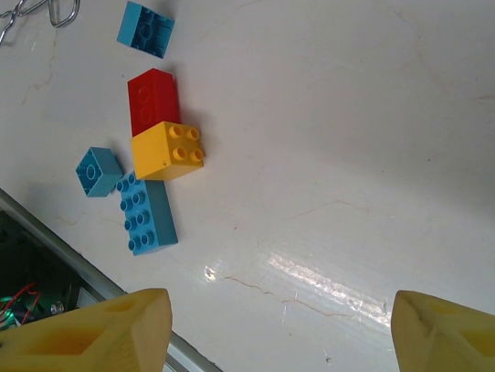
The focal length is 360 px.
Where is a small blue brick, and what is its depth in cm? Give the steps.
Location: (149, 225)
Edge pixels: (125, 216), (169, 205)
Span in pixels = √((169 − 125)² + (216 − 205)²) = 45 px
Physical span ≈ 3.6 cm
Distance from the camera = focal length × physical span ÷ span in pixels = 360 × 3.6 ÷ 45 = 28.8 cm
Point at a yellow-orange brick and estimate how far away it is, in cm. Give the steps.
Location: (167, 152)
Edge pixels: (134, 155), (199, 145)
Span in pixels = √((199 − 134)² + (155 − 145)²) = 66 px
Physical span ≈ 4.8 cm
Distance from the camera = focal length × physical span ÷ span in pixels = 360 × 4.8 ÷ 66 = 26.2 cm
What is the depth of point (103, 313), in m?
0.076
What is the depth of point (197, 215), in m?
0.270
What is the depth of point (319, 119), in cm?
21.8
